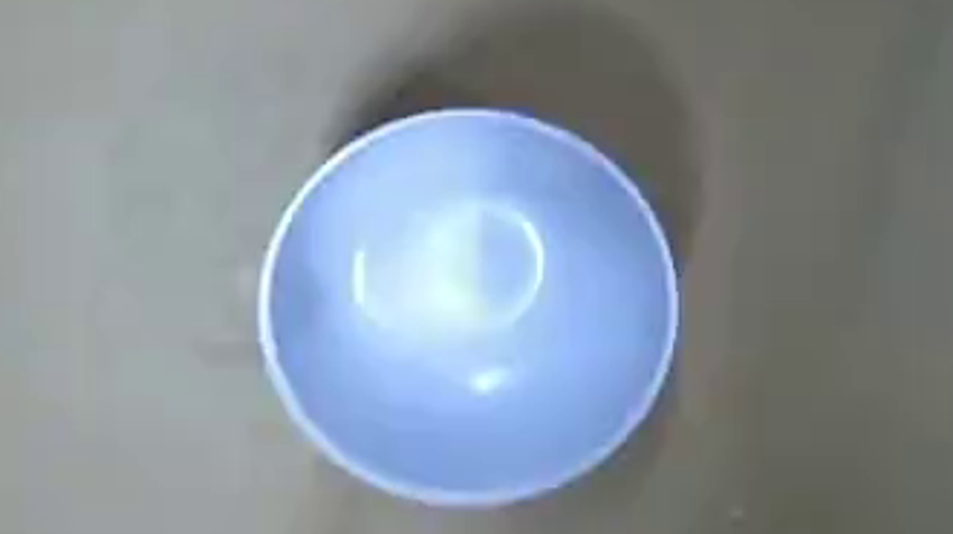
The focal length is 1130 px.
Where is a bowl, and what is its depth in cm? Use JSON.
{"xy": [472, 284], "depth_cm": 40.6}
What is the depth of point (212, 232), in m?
0.406
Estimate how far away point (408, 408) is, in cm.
40.2
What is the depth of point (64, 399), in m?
0.427
